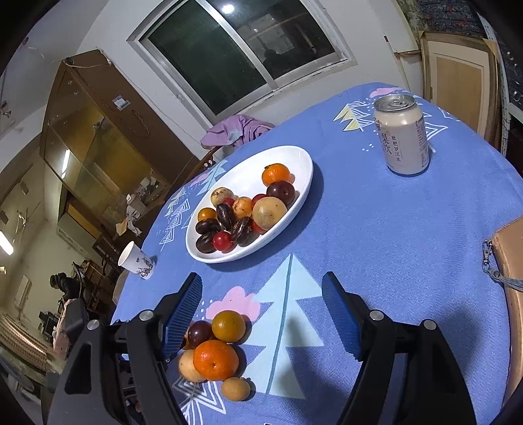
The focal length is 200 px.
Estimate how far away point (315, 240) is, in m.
0.236
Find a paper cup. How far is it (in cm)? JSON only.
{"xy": [133, 260], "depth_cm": 40.1}
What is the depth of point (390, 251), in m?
0.168
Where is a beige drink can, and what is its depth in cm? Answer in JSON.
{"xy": [398, 118], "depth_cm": 15.6}
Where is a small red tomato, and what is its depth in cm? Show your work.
Location: (222, 241)
Edge pixels: (212, 244), (232, 238)
Size in the image = √((232 − 212)² + (244 − 238)²) = 21 px
True size ≈ 3.1 cm
Depth = focal length × true size ÷ size in the image = 200 × 3.1 ÷ 21 = 29.5 cm
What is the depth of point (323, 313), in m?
0.172
